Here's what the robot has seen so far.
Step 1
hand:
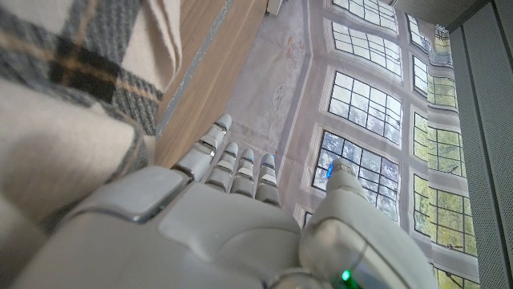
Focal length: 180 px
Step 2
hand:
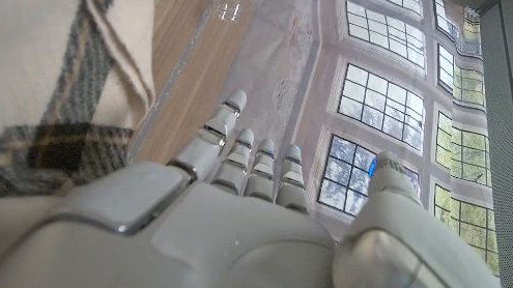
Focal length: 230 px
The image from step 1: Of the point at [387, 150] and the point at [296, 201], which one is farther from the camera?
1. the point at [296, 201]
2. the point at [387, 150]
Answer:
2
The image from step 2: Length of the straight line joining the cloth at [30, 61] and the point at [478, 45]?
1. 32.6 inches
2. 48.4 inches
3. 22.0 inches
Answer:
2
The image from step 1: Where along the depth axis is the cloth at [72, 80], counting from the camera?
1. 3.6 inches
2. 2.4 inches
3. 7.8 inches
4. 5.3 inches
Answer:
1
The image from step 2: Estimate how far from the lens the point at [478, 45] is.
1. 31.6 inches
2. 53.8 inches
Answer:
1
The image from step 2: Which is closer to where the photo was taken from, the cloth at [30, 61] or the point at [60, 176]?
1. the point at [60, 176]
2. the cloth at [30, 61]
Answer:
2
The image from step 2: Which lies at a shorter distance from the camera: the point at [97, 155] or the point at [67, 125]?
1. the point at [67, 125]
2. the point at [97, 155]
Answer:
1
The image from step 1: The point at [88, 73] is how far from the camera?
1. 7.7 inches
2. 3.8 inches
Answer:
2
